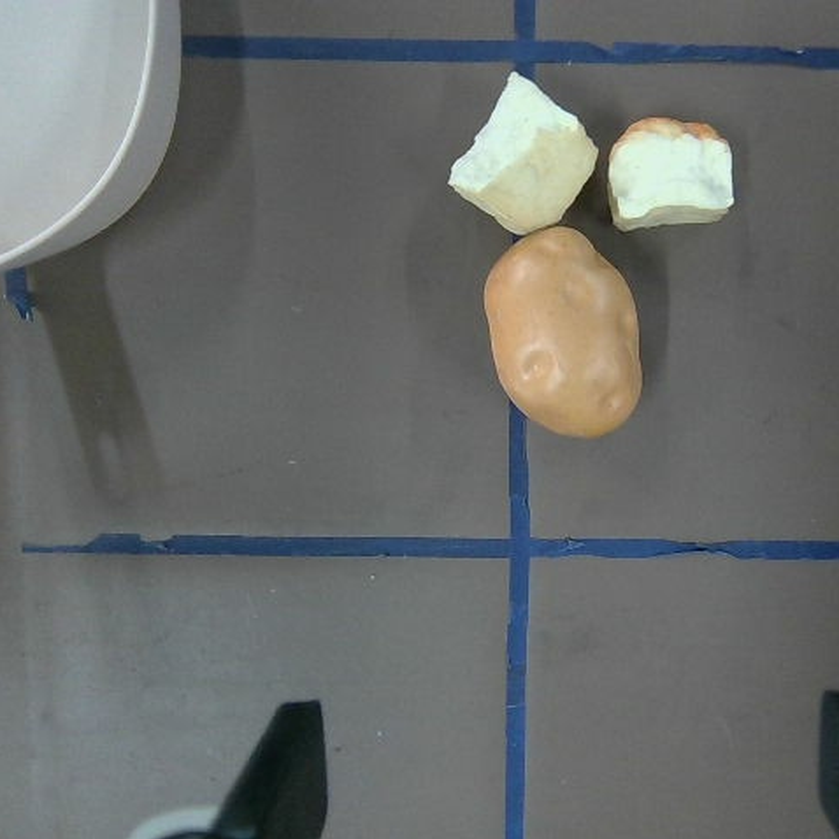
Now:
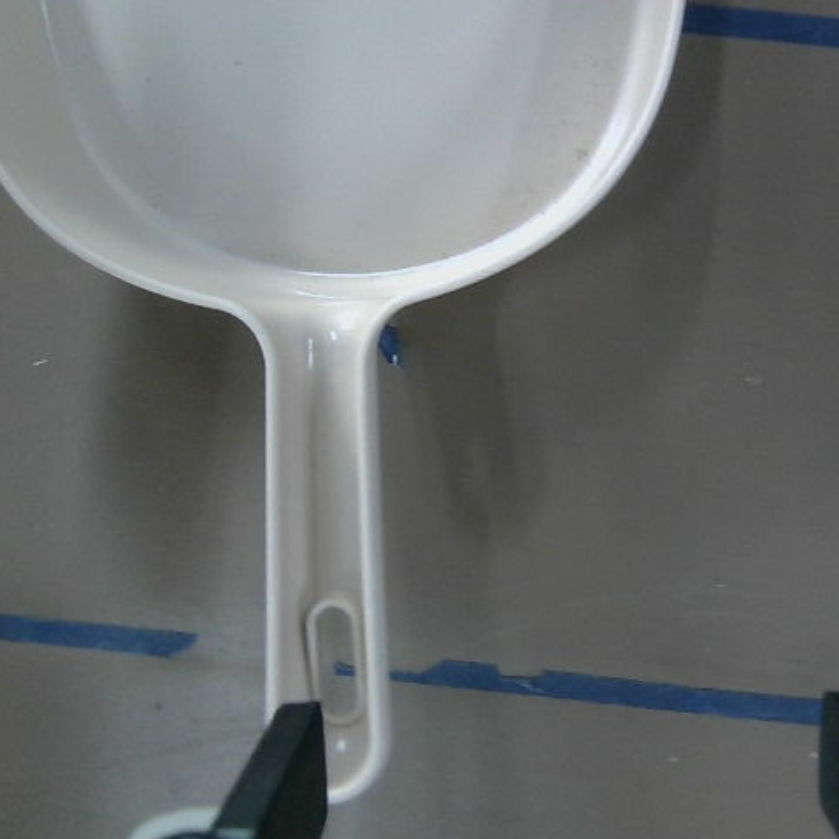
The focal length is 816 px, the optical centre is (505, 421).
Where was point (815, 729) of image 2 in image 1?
[372, 559]
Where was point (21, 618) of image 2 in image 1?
out of view
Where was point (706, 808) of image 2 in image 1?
[302, 623]
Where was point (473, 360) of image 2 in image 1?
[91, 310]
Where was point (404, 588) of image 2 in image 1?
[63, 483]
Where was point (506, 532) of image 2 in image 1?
[133, 436]
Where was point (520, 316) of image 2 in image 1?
[122, 275]
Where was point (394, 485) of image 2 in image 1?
[45, 407]
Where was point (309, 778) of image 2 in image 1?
on the gripper
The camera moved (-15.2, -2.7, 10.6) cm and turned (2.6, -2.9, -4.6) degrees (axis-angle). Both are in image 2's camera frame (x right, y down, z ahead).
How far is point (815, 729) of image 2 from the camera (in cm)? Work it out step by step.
In image 1: (372, 559)
Lens distortion: small
Without the rotation = (372, 559) rotated by (-2.6, 2.9, 4.6) degrees = (401, 587)
Shift in x = 401 - 815 = -414 px
Pixels from centre = 401 - 505 = -104 px
Depth = (focal length × move right - pixels from centre × move ahead) / shift = (816 × (-15.2) - (-104) × 10.6) / (-414) = (-12403.2 - (-1102.4)) / (-414) = -11300.8 / (-414) = 27.3 cm
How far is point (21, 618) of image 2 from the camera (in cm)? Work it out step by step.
In image 1: out of view, so can't triangulate
Depth by eye ≈ 28.6 cm
